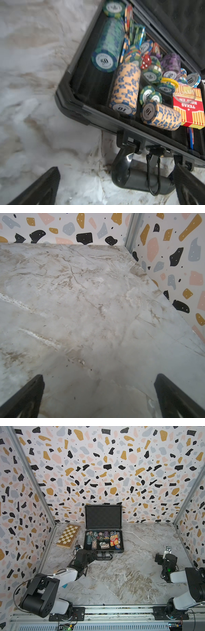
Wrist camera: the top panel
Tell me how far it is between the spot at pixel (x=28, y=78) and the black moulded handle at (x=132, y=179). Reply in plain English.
The direct distance between the spot at pixel (x=28, y=78) and the black moulded handle at (x=132, y=179) works out to 6.7 inches.
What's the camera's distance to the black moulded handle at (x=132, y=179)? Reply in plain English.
The camera is separated from the black moulded handle at (x=132, y=179) by 5.5 inches.
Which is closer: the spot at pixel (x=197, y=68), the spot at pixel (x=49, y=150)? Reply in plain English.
Of the spot at pixel (x=197, y=68) and the spot at pixel (x=49, y=150), the shallower in depth is the spot at pixel (x=49, y=150).
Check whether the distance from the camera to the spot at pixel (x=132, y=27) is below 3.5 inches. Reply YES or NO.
NO
